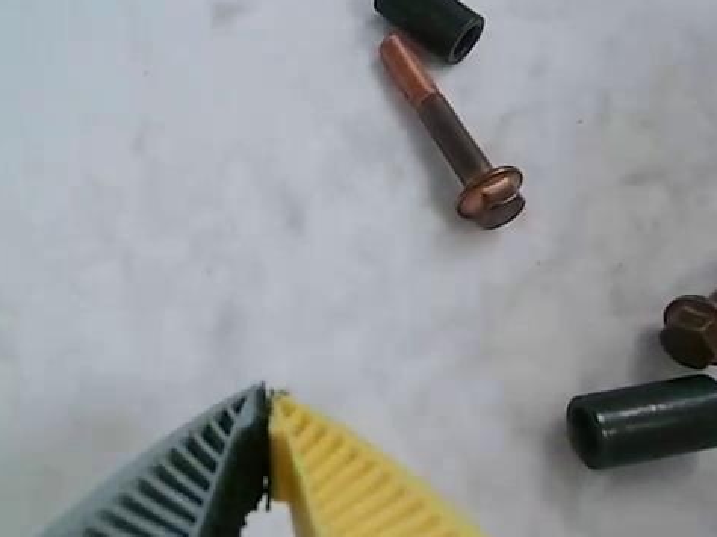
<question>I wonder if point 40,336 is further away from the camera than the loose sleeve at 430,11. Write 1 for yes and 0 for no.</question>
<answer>0</answer>
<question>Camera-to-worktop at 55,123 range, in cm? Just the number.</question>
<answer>22.8</answer>
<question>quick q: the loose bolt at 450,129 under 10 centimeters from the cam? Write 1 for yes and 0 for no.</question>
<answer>0</answer>
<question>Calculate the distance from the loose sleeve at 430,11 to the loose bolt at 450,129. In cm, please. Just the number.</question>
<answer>4.8</answer>
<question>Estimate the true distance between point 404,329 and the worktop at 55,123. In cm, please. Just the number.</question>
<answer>13.8</answer>
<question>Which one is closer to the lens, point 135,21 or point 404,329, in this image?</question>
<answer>point 404,329</answer>
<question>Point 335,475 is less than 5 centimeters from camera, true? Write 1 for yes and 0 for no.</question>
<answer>0</answer>
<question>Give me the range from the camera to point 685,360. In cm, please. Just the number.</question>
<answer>19.8</answer>
